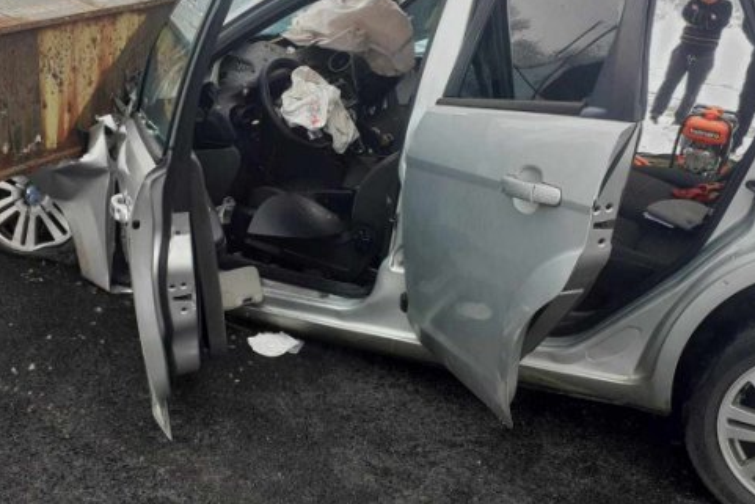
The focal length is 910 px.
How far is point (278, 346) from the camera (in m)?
3.34
